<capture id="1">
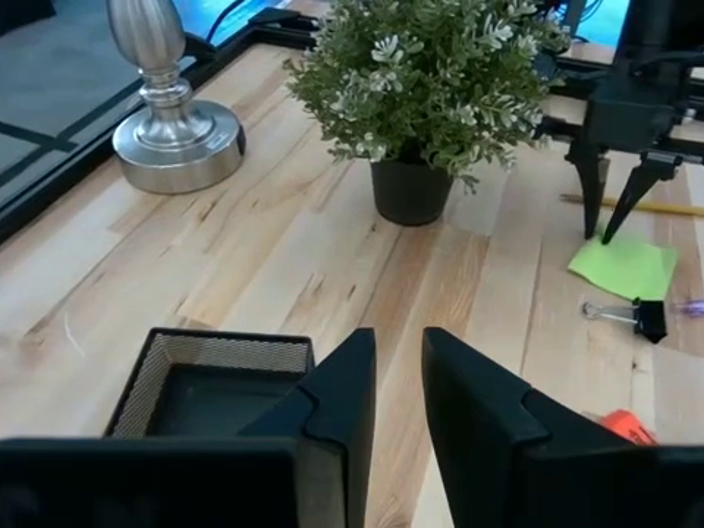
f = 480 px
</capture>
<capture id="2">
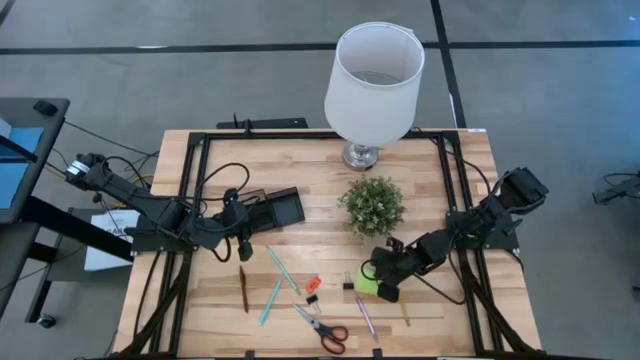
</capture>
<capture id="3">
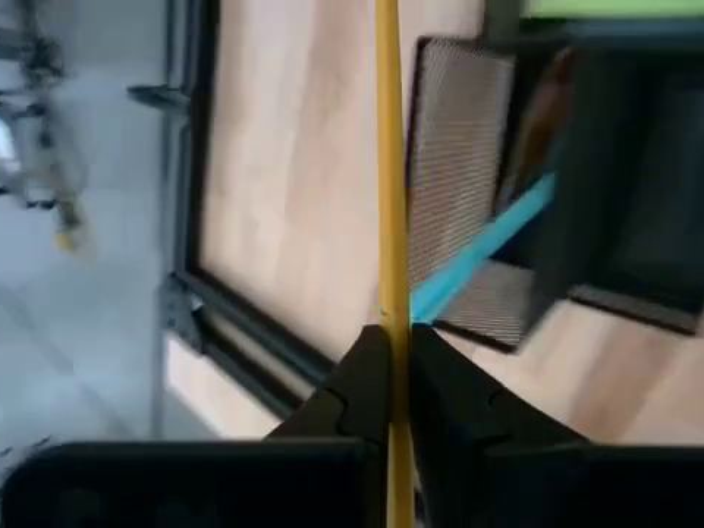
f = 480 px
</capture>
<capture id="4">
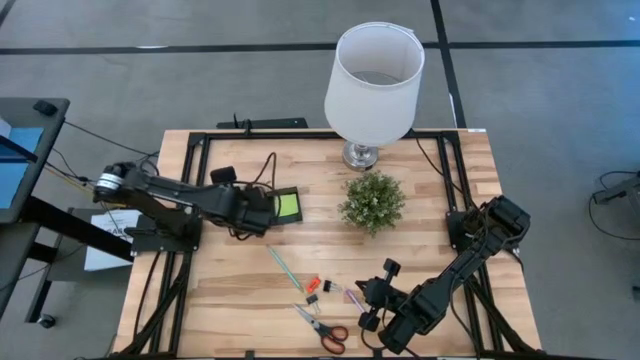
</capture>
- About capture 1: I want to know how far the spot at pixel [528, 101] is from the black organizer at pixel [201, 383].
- 290mm
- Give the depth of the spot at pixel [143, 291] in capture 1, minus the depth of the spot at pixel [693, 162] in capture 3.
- 189mm
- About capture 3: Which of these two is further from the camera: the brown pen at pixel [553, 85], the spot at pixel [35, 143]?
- the spot at pixel [35, 143]
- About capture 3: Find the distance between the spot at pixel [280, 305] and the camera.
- 390mm
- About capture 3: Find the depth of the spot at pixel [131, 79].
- 1975mm
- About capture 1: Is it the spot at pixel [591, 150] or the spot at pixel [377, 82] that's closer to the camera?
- the spot at pixel [377, 82]
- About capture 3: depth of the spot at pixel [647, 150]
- 204mm
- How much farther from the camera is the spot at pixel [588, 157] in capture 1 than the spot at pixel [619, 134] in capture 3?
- 196mm
